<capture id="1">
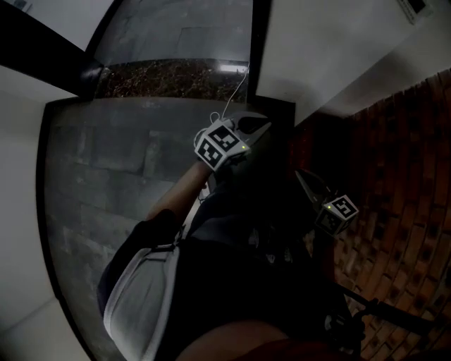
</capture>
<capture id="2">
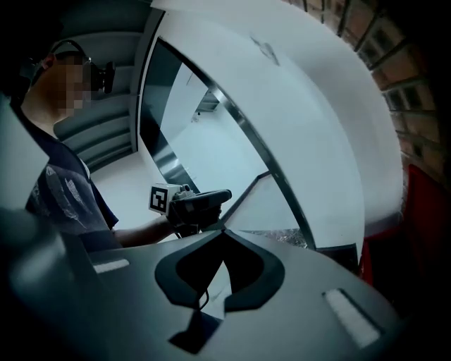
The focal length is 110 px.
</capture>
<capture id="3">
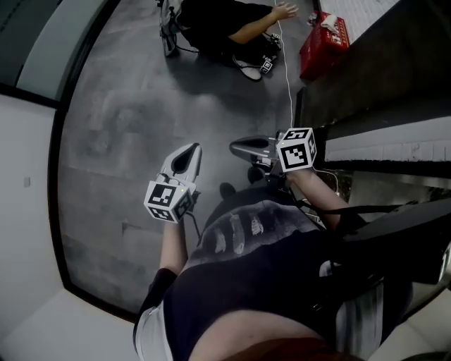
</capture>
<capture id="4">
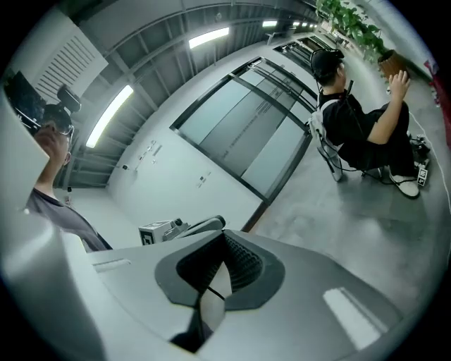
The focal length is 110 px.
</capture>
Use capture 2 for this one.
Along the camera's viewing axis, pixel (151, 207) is 216 mm out.
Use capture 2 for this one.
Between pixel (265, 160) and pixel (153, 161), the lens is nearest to pixel (265, 160).
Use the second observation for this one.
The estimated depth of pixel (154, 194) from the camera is 217 mm.
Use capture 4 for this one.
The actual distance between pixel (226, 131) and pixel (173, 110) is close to 1404 mm.
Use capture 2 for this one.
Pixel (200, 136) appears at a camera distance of 3135 mm.
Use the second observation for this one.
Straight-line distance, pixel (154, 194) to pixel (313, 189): 673 mm.
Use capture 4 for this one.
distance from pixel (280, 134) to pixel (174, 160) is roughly 2512 mm
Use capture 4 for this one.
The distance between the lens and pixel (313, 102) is 2090 mm.
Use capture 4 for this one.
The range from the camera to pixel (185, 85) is 2172 mm.
